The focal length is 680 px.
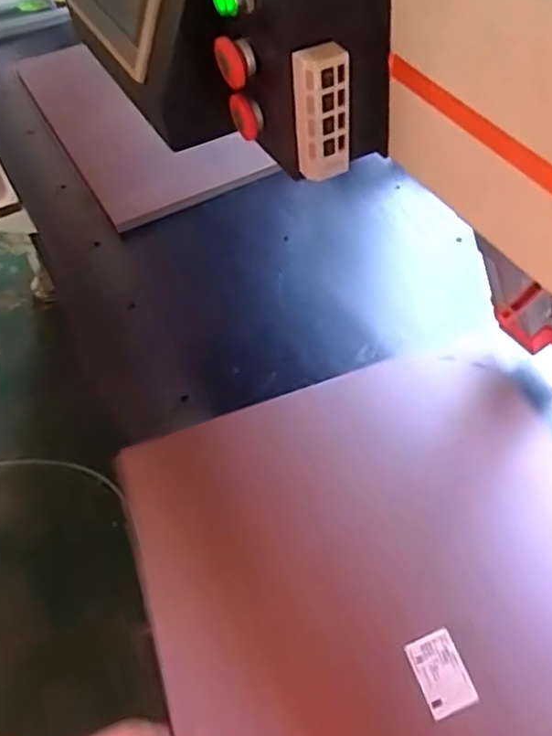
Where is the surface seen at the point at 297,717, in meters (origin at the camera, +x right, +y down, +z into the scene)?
(0.024, 0.288, 0.608)

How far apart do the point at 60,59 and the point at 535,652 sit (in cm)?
123.1

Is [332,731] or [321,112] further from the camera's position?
[332,731]

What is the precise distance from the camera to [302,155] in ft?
1.783

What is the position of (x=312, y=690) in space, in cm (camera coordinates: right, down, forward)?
(3.7, 27.0, 61.4)

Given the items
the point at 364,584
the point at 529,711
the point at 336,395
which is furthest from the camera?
the point at 336,395

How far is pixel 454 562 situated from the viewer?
24.68 inches

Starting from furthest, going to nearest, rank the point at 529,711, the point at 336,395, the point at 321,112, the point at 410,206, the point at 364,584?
the point at 410,206, the point at 336,395, the point at 364,584, the point at 529,711, the point at 321,112

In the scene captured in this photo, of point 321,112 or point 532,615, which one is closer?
point 321,112

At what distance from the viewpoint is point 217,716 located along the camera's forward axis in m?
0.611

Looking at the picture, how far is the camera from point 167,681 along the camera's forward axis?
0.620 metres

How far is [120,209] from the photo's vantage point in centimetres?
121.4

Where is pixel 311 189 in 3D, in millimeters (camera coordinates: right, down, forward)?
(62, -290, 1065)

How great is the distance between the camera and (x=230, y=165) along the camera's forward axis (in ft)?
3.602

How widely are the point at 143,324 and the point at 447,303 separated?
570mm

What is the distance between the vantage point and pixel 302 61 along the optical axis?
48.0 cm

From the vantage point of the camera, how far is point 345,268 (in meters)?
1.149

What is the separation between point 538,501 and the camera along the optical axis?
635 millimetres

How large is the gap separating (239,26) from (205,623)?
0.500 meters

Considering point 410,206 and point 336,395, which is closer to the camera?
point 336,395

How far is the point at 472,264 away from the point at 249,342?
448 millimetres

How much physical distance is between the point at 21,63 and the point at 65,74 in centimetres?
15.7

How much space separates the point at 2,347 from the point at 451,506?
1603 millimetres
